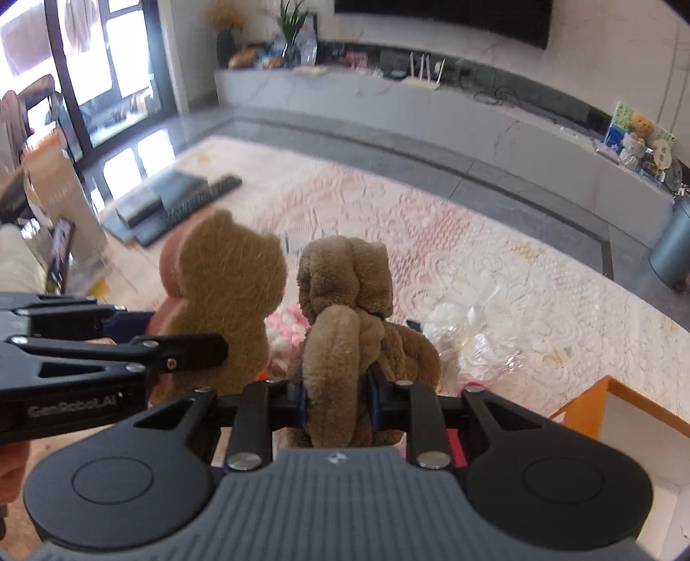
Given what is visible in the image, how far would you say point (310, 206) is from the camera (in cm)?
49.6

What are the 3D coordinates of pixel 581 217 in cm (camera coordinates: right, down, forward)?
(112.3, -34.3, 117.0)

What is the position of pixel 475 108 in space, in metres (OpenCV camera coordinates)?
(0.638, -0.858, 1.246)

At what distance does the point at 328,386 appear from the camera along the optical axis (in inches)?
4.24

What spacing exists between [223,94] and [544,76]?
2181 mm

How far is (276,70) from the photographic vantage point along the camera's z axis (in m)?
1.67

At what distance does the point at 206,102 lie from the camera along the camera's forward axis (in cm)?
215.8

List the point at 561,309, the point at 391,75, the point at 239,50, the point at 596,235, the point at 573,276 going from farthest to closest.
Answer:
the point at 239,50 > the point at 391,75 > the point at 596,235 > the point at 573,276 > the point at 561,309

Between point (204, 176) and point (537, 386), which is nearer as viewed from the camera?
point (537, 386)

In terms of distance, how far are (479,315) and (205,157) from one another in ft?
2.11

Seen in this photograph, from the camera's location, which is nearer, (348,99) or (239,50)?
(348,99)

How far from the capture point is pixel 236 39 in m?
1.81

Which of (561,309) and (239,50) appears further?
(239,50)

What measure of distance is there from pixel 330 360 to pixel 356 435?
31mm

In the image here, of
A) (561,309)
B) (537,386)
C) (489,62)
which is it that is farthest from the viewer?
(489,62)

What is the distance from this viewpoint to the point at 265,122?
1782mm

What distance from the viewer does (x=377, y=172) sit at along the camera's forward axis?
133.7 centimetres

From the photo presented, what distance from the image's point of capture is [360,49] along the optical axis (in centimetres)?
154.4

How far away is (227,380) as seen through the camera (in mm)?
159

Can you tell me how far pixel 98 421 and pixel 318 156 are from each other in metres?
1.53

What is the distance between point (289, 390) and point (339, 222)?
0.39 metres

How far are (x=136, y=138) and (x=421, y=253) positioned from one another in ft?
8.29

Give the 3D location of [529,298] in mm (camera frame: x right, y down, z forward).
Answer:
(253, 10, 378)
